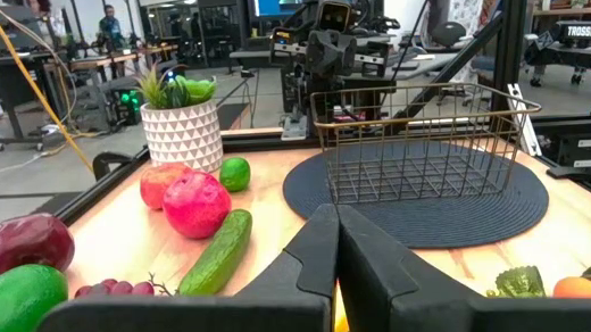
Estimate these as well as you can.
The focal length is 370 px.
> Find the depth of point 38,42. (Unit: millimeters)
4062 millimeters.
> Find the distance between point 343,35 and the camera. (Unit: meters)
0.566 meters.
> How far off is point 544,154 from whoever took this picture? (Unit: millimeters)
751 millimeters.
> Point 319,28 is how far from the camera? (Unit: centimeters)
59.1 centimeters.
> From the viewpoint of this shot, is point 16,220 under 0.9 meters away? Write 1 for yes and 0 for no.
1
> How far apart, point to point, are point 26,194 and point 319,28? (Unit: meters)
3.186 meters.
